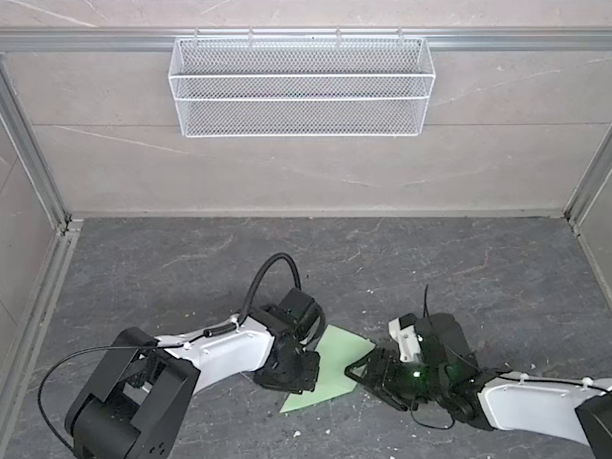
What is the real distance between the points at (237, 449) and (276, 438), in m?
0.067
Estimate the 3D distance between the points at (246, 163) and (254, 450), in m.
0.597
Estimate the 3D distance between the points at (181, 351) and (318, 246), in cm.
65.9
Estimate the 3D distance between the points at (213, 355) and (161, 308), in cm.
51.6
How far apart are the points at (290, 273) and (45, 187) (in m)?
0.642
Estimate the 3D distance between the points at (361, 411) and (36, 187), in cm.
83.5
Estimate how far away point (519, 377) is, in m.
0.670
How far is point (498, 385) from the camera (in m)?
0.670
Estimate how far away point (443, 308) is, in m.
1.077
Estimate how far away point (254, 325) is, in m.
0.696
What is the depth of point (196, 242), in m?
1.188
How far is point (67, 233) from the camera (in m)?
1.237
